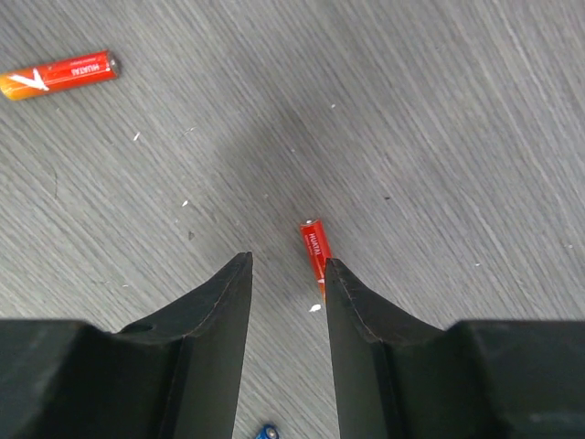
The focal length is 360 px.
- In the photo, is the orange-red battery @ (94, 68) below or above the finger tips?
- In the photo, the orange-red battery @ (94, 68) is above the finger tips.
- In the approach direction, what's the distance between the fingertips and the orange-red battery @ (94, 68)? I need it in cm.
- About 4.8 centimeters.
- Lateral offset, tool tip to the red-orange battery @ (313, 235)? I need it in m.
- About 0.012 meters to the right, I think.
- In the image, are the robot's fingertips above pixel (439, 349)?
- Yes.
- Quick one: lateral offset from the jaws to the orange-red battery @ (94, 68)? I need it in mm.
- My estimate is 73 millimeters to the left.
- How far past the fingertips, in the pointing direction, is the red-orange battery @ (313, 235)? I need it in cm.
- Roughly 1.5 centimeters.
